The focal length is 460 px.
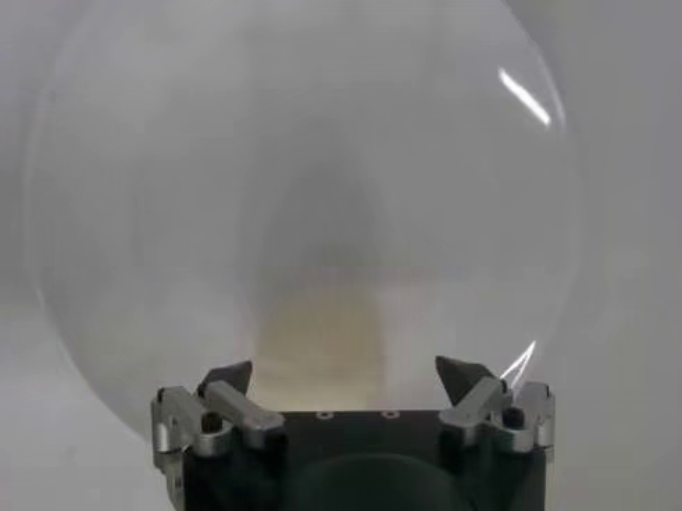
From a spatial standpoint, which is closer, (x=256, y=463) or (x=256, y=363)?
(x=256, y=463)

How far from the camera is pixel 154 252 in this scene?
24.9 cm

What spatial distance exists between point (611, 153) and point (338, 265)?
212 millimetres

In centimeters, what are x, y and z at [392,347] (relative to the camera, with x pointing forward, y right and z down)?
(29.2, 3.2, 5.9)

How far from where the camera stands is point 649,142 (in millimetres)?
334

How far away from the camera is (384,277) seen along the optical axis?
0.287m

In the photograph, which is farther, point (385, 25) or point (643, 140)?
point (643, 140)

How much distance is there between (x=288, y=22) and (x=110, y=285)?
0.565ft

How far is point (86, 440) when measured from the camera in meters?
0.254

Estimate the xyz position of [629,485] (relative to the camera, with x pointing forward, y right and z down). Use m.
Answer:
(0.366, 0.231, 0.184)

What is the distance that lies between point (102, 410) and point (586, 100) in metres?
0.366

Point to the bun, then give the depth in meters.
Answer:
(322, 327), 0.279 meters

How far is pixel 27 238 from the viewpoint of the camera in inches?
9.31

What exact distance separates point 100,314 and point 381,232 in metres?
0.166

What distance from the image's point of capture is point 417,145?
281mm

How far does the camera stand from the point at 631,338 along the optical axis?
0.349 m

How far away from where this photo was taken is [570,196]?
0.997 feet

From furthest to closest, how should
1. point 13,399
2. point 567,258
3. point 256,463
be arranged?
point 567,258 → point 13,399 → point 256,463
